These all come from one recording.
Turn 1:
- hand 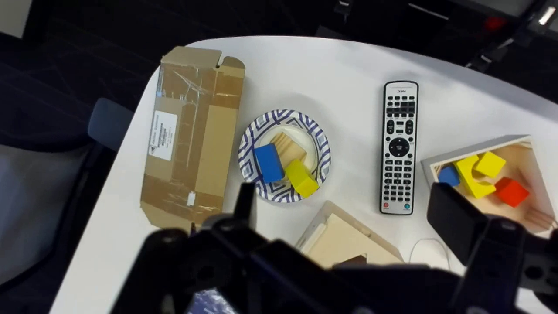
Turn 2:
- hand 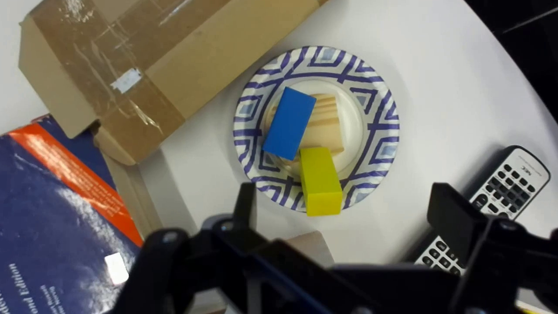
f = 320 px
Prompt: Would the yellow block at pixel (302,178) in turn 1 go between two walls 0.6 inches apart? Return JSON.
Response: {"value": false}

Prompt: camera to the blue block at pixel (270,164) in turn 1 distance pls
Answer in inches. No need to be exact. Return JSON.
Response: {"value_in": 20}

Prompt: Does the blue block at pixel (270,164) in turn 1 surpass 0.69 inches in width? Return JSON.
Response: {"value": true}

